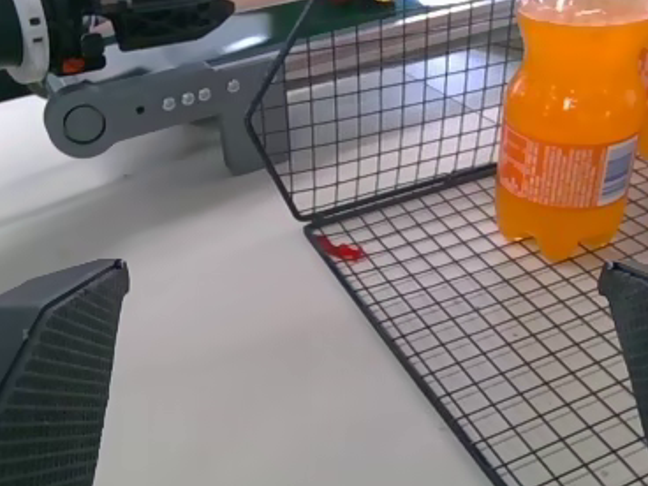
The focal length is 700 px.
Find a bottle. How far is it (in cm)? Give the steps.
Pixel: (589, 7)
Edges: (521, 68), (641, 82)
Span in pixels = √((641 − 521)² + (82 − 68)²) = 121 px
Physical span ≈ 5.1 cm
Depth = focal length × physical span / span in pixels = 700 × 5.1 / 121 = 29.5 cm
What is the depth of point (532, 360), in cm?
28.7
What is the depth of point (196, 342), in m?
0.315
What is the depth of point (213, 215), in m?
0.407
